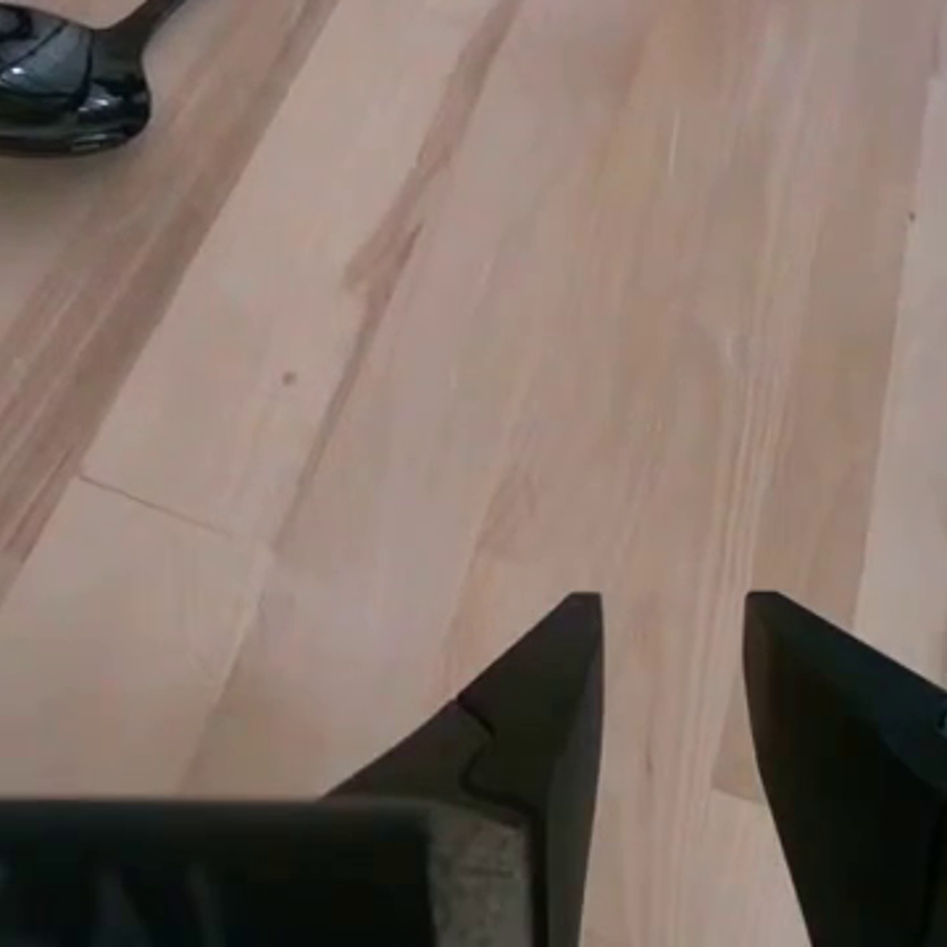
Gripper-frame vertical error to the spoon at (9, 80) in millimeters?
up 71 mm
Along the approach direction, how far is the spoon at (9, 80) past the fingertips in millimeters?
95 mm
What left-right shift would put the TCP in line with the spoon at (9, 80) in millimeters?
left 129 mm
